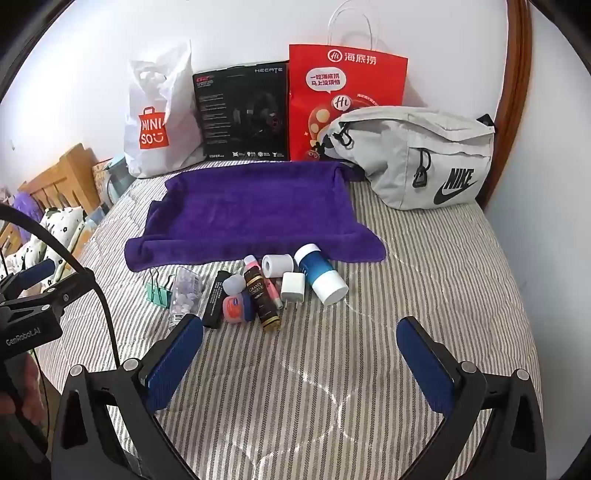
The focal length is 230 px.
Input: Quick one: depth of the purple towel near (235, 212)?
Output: about 37.5 centimetres
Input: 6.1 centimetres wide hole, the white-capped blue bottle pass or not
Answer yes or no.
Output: yes
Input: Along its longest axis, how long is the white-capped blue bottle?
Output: about 8.0 centimetres
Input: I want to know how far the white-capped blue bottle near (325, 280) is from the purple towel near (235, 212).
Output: about 20.9 centimetres
